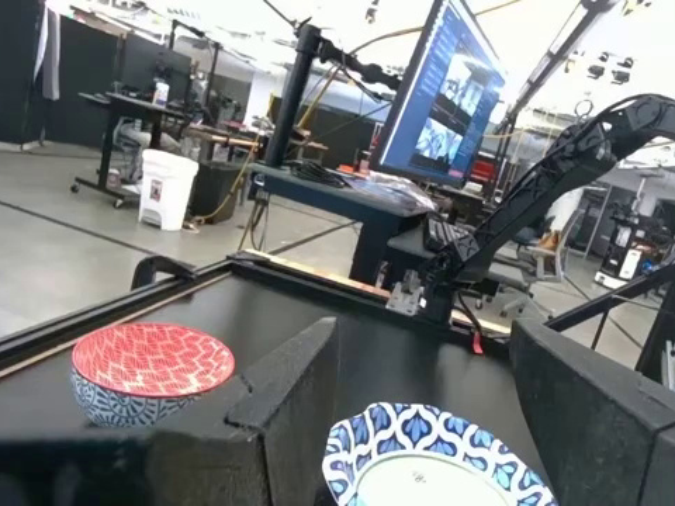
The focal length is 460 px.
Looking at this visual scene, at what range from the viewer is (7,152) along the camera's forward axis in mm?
5173

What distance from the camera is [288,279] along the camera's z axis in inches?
32.24

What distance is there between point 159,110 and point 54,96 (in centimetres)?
139.9

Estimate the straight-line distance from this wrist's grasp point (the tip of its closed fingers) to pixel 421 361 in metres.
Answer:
0.547

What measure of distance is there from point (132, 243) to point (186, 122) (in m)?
1.345

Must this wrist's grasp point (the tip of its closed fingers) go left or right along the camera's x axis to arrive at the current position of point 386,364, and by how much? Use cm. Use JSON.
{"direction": "right", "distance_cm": 4.4}

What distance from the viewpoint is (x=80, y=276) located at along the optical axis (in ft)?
8.706

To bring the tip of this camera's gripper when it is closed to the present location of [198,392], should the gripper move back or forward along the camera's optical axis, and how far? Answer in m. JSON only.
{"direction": "forward", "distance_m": 0.236}

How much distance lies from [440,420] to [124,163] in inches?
193.95

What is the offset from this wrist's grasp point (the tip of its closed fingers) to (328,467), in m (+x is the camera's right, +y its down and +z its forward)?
(-0.027, 0.131, 0.214)

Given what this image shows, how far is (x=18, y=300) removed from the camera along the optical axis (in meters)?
2.264

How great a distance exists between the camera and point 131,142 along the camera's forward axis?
448.5cm

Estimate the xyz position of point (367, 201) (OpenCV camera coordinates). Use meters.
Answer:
(0.078, -0.126, 1.120)

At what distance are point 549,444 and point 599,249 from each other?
4872 mm

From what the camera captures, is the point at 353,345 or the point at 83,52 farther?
the point at 83,52

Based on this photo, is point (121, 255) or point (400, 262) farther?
point (121, 255)

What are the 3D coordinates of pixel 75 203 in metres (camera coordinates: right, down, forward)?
(-2.102, -0.403, 3.911)

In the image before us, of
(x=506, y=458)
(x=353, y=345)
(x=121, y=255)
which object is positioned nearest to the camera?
(x=506, y=458)

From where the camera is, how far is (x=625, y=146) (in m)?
0.532

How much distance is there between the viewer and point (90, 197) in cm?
422.1

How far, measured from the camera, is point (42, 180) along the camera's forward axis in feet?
14.323

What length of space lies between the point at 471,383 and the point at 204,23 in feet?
16.110

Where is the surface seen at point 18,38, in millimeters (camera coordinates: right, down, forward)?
(-2846, -1933, 4421)

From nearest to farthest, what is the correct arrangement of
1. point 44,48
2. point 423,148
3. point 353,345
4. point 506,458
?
point 506,458 < point 353,345 < point 423,148 < point 44,48

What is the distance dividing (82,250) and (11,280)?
610 mm

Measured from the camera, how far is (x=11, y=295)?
2281mm

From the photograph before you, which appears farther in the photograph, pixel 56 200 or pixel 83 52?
pixel 83 52
